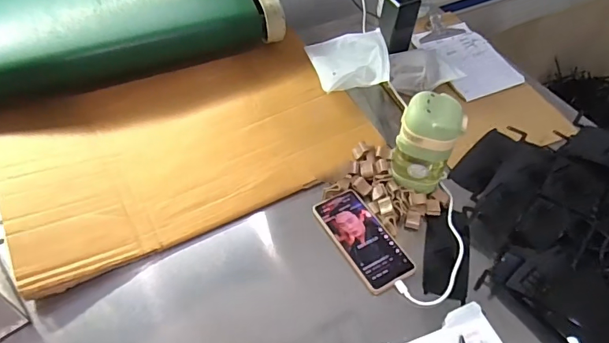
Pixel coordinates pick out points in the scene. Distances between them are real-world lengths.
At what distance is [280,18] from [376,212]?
0.406 metres

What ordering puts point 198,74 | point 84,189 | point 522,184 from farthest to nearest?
1. point 198,74
2. point 522,184
3. point 84,189

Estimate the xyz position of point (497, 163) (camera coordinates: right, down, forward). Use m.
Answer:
(0.335, -0.015, 0.795)

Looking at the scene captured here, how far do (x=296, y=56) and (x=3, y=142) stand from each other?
0.509 metres

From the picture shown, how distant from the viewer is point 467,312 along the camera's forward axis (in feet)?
1.948

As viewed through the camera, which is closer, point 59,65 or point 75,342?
point 75,342

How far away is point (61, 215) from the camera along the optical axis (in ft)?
2.096

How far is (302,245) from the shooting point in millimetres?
668

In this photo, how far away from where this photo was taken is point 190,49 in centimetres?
81.6

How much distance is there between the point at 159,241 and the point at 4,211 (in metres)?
0.216

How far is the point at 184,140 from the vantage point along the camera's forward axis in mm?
757

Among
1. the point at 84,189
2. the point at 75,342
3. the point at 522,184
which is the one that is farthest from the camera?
the point at 522,184

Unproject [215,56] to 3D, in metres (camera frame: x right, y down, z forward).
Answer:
(-0.164, -0.213, 0.845)

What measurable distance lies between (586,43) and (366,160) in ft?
5.219

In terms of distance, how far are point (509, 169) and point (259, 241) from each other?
17.45 inches

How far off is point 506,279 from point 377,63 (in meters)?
0.421

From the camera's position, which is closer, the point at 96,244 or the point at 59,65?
the point at 96,244

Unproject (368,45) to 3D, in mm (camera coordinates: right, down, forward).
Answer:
(118, -232, 841)

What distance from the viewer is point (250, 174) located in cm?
73.4

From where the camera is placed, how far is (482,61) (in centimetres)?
92.9

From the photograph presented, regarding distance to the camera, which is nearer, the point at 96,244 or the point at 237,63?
the point at 96,244

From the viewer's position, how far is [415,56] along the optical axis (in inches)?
33.71

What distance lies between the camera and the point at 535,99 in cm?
87.1
